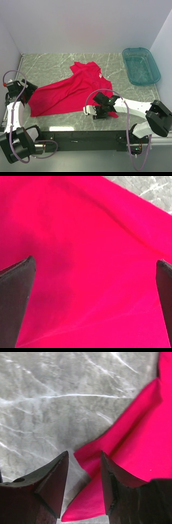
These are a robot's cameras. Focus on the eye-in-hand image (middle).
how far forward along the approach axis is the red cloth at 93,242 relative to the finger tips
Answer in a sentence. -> Only counting the approach direction, the red cloth at 93,242 is forward of the fingertip plane by 3.3 inches.
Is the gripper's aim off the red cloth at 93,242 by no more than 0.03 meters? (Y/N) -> N
